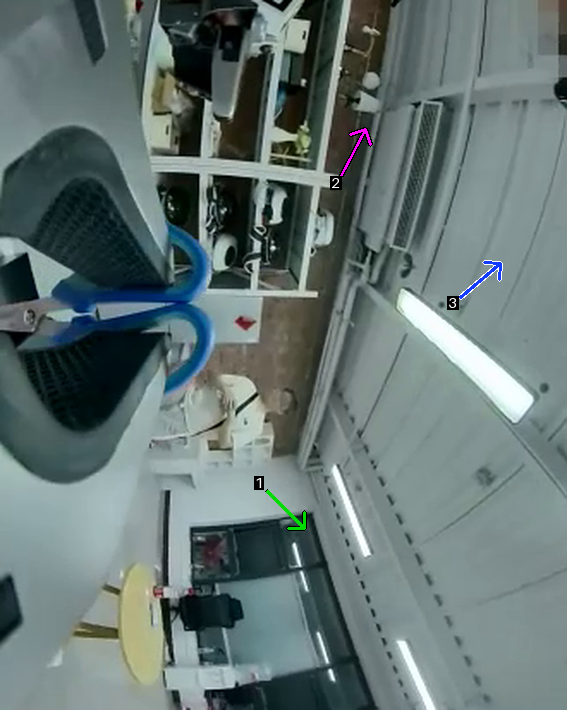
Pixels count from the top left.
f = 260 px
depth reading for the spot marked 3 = 4.4 feet
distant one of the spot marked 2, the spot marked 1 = the spot marked 1
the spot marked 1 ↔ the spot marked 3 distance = 16.1 feet
